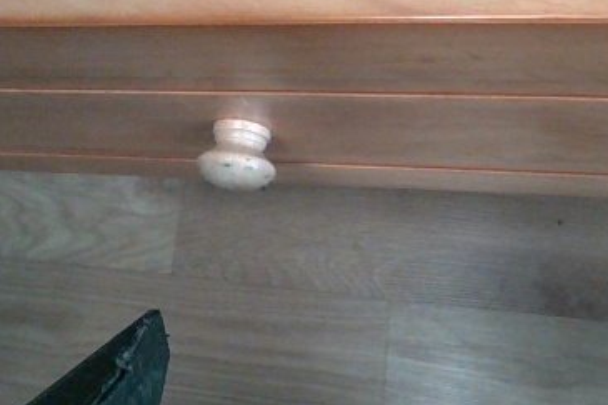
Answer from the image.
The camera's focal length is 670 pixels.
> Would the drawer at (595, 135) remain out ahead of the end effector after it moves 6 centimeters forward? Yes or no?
Yes
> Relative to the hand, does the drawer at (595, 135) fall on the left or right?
Right
